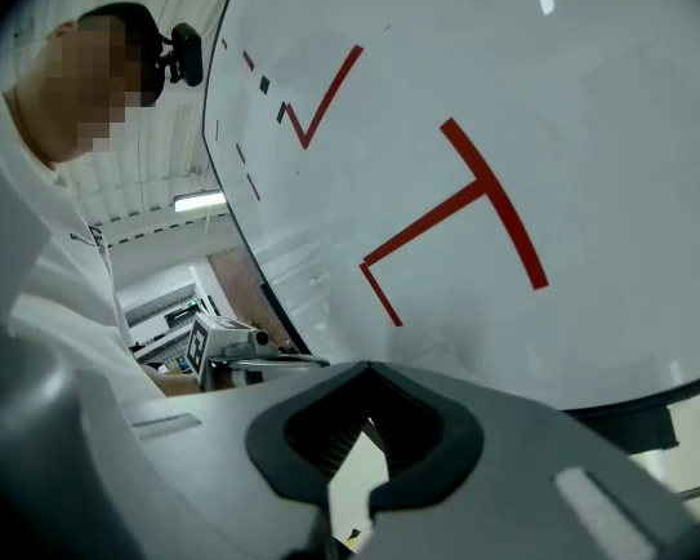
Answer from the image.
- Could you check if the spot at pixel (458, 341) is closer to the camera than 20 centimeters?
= Yes.
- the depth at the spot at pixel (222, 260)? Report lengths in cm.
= 528.9
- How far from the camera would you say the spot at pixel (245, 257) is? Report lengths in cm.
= 468.0
